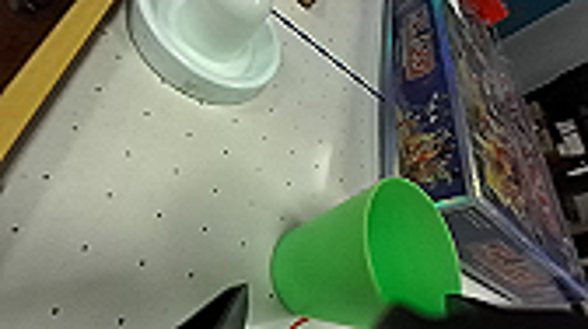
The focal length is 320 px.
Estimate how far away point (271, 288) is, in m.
0.191
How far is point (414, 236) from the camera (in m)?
0.188
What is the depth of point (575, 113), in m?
1.594
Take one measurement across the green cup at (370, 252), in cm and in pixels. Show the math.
Physical size ≈ 9.8 cm
Edges: (275, 262), (450, 244)
Apparent size = sqrt((450 - 275)^2 + (262 - 244)^2) = 176 px
